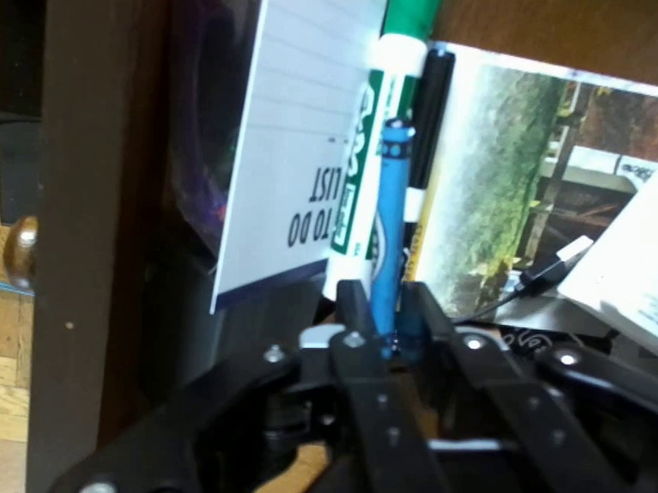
[request] So how far away from us is point <141, 173> in this picture? Round it. Tell me briefly.
[reply] Depth: 15 cm.
[request] Is the blue crayon at <393, 196> less than 31 cm away from where the picture was taken?
[reply] Yep.
[request] Work out how far point <61, 469> is from the green-capped marker at <369, 144>. Round it. Tell me briefly.
[reply] My estimate is 14 cm.
[request] For this image, determine the depth of the green-capped marker at <369, 144>. Round it. Tell me briefly.
[reply] 19 cm.
[request] If you stretched a string from point <621, 142> straight to the blue crayon at <393, 196>, how long would it be? Round it. Tell me briefly.
[reply] I get 9 cm.
[request] From this vantage point, how far off is point <518, 93>? Round it. Tell me briefly.
[reply] It's about 20 cm away.
